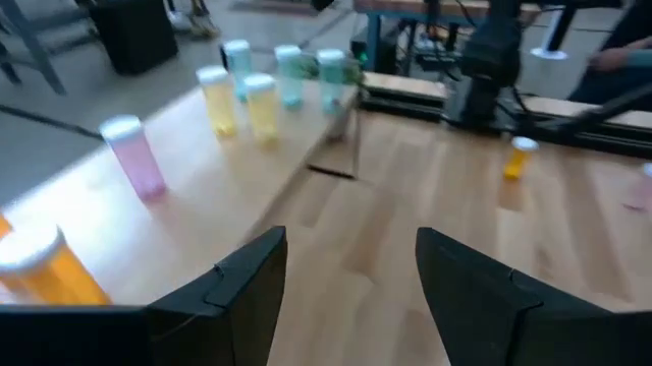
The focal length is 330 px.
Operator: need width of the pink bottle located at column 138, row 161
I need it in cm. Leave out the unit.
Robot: 2.4
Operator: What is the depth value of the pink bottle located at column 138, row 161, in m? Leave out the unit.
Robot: 0.243
